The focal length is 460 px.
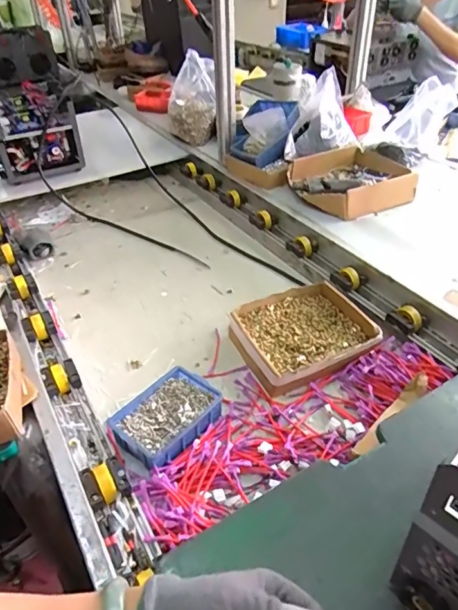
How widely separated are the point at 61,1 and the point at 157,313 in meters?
2.104

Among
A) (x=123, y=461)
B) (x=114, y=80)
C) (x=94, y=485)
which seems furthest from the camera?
(x=114, y=80)

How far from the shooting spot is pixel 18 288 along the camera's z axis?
91.7 cm

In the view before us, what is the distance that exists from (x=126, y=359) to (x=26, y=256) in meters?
0.447

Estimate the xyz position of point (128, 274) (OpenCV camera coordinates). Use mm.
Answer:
(-230, -70, 1054)

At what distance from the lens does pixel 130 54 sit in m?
1.996

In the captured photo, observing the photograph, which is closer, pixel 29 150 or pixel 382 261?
pixel 382 261

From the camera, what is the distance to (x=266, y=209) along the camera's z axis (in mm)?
1130

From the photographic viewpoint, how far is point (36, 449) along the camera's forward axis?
1.974 feet

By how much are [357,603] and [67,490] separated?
32.9cm

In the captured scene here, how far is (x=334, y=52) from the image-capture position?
184.4 centimetres

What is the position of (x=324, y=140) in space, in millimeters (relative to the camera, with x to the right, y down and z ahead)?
(239, -412, 1147)

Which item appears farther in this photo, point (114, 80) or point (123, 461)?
point (114, 80)

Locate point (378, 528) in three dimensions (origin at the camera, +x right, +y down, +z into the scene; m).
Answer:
(0.155, 0.233, 0.479)

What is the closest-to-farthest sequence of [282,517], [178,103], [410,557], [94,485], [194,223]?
[410,557], [282,517], [94,485], [194,223], [178,103]

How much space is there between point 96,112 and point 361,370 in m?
1.432

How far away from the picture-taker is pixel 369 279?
0.888 m

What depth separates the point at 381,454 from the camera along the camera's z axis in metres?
0.552

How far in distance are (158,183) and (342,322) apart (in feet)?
2.643

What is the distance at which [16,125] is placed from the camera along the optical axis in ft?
4.000

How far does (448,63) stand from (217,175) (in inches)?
49.40

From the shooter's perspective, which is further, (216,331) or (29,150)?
(29,150)

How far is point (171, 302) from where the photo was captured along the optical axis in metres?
0.956
